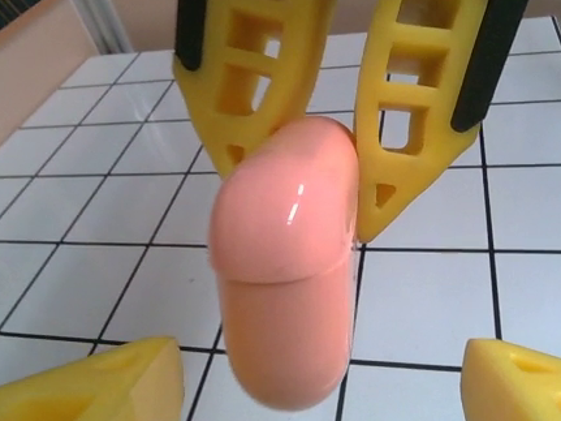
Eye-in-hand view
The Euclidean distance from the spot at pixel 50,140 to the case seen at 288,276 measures 0.677 m.
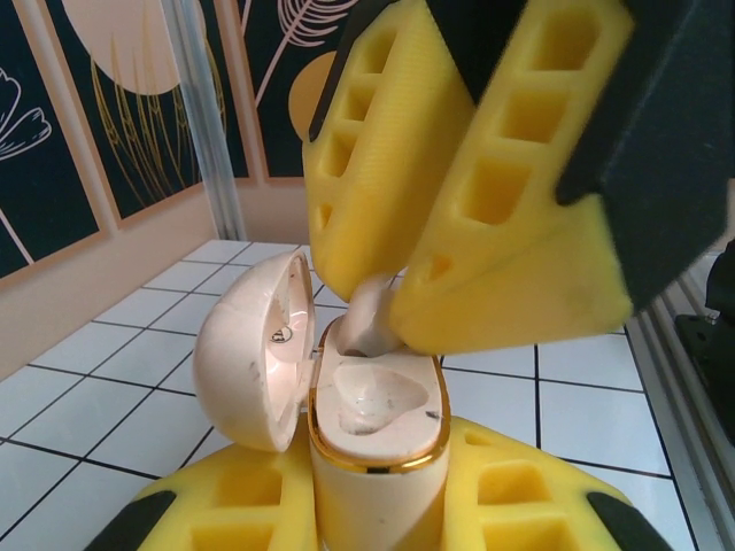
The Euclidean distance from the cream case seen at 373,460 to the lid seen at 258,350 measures 0.021 m.
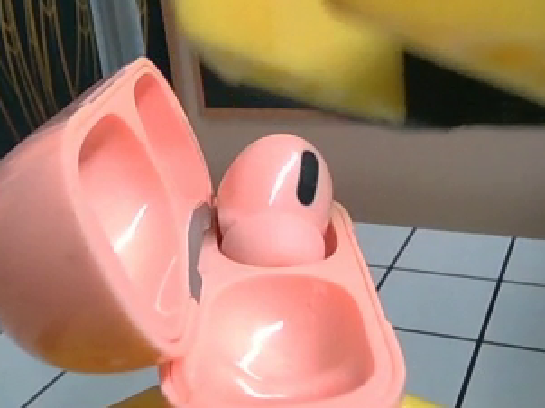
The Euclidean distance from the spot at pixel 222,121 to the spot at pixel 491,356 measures 0.471 m.
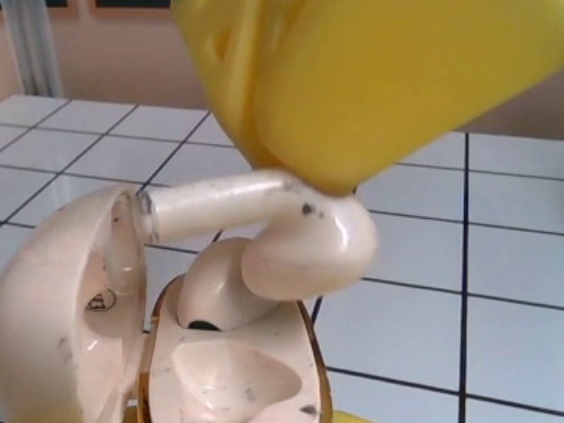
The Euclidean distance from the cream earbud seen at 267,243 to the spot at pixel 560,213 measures 0.536 m.
